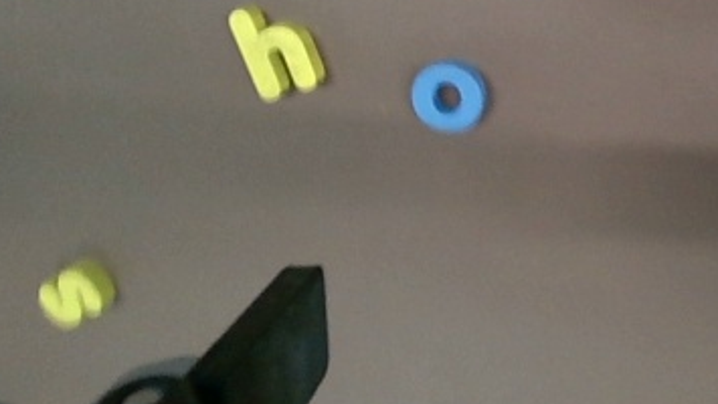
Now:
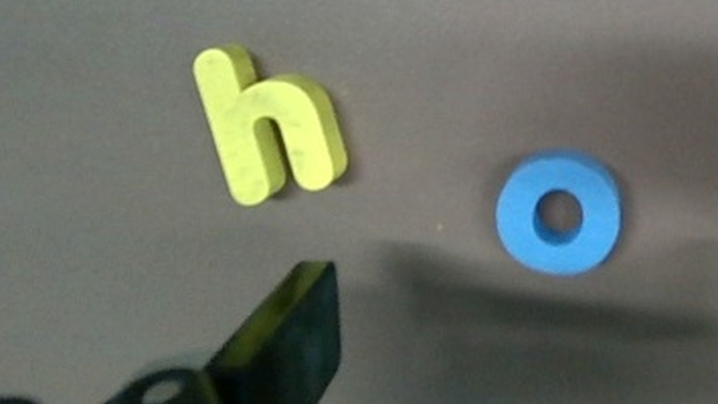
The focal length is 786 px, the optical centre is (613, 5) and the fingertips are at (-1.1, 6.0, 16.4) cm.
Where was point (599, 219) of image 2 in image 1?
[471, 99]
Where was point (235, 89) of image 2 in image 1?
[254, 32]
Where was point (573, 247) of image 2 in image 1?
[457, 115]
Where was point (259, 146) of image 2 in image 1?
[272, 65]
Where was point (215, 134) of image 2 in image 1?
[245, 58]
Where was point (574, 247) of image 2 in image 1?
[457, 115]
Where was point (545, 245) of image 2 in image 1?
[440, 114]
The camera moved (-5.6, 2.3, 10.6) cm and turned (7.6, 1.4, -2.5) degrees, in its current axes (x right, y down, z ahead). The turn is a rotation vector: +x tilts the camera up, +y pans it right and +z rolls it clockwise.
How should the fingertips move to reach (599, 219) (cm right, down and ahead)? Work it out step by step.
In image 1: (471, 99)
Lens distortion: small
With the camera's turn undone = (471, 99) rotated by (-7.6, -1.4, 2.5) degrees = (441, 201)
Disparity in x = 441 - 599 = -158 px
Pixels from centre = 441 - 613 = -172 px
Depth = (focal length × move right - pixels from centre × move ahead) / disparity = (786 × (-5.6) - (-172) × 10.6) / (-158) = (-4401.6 - (-1823.2)) / (-158) = -2578.4 / (-158) = 16.3 cm
Right of the camera = (x - centre x) × depth / focal length = (599 - 613) × 16.3 / 786 = -0.3 cm
Down from the camera = (y - centre y) × depth / focal length = (219 - 5) × 16.3 / 786 = 4.4 cm
Offset = (right, down, depth) - fingertips = (-0.3, 4.4, 16.3) - (-1.1, 6.0, 16.4) = (0.8, -1.6, -0.1) cm
Between the fingers? maybe
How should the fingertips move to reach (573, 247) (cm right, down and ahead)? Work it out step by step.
In image 1: (457, 115)
Lens distortion: small
With the camera's turn undone = (457, 115) rotated by (-7.6, -1.4, 2.5) degrees = (425, 217)
Disparity in x = 425 - 573 = -148 px
Pixels from centre = 425 - 613 = -188 px
Depth = (focal length × move right - pixels from centre × move ahead) / disparity = (786 × (-5.6) - (-188) × 10.6) / (-148) = (-4401.6 - (-1992.8)) / (-148) = -2408.8 / (-148) = 16.3 cm
Right of the camera = (x - centre x) × depth / focal length = (573 - 613) × 16.3 / 786 = -0.8 cm
Down from the camera = (y - centre y) × depth / focal length = (247 - 5) × 16.3 / 786 = 5.0 cm
Offset = (right, down, depth) - fingertips = (-0.8, 5.0, 16.3) - (-1.1, 6.0, 16.4) = (0.3, -1.0, -0.1) cm
Between the fingers? yes
